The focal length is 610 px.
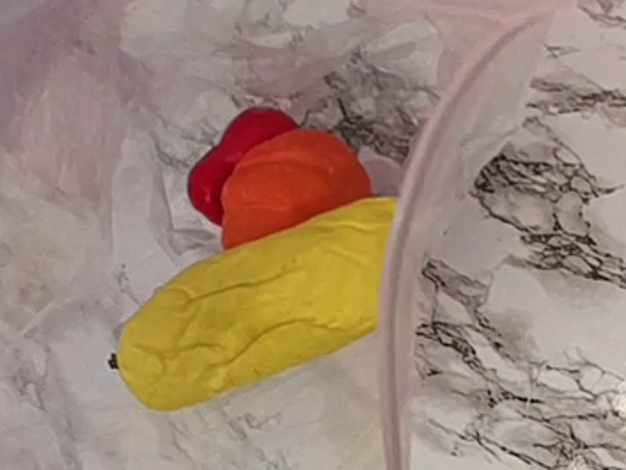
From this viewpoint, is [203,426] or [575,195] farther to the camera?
[203,426]

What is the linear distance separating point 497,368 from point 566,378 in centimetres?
3.6

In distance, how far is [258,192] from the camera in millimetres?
247

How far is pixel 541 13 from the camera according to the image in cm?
34.3

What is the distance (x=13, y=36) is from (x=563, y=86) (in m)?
0.53

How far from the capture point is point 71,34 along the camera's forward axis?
1.836 feet

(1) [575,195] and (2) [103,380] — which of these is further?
(2) [103,380]

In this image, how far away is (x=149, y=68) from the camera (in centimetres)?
48.5

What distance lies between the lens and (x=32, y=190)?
1.674 feet

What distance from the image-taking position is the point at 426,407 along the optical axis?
1.001 feet

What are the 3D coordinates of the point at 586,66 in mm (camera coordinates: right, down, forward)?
(157, -97, 320)

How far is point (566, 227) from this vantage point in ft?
0.98

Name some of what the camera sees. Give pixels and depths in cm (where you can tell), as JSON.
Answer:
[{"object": "orange round fruit", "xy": [300, 188], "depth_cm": 24.5}, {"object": "yellow corn cob", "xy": [265, 304], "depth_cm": 20.4}, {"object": "red pepper", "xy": [234, 148]}]

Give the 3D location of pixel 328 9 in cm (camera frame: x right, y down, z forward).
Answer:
(1.0, -16.2, 42.1)

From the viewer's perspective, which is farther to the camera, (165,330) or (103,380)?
(103,380)

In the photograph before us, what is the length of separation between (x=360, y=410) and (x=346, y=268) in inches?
5.65

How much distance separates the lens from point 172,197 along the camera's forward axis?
42.9cm

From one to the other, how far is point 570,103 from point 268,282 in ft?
0.70
